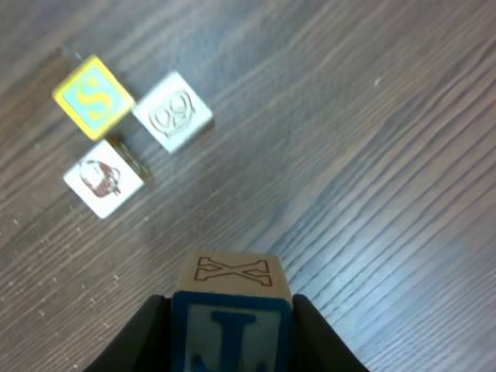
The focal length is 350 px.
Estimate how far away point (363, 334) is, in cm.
22.7
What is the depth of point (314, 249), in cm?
21.7
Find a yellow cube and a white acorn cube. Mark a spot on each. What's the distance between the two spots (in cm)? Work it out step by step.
Yellow cube: at (93, 97), depth ~ 17.0 cm
White acorn cube: at (171, 111), depth ~ 17.2 cm
Gap in the image plane ~ 3.9 cm
Depth gap = 17.2 - 17.0 = 0.2 cm
Distance = sqrt(gap in the image plane**2 + depth gap**2) = sqrt(3.9**2 + 0.2**2) = 3.9 cm
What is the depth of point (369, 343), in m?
0.228
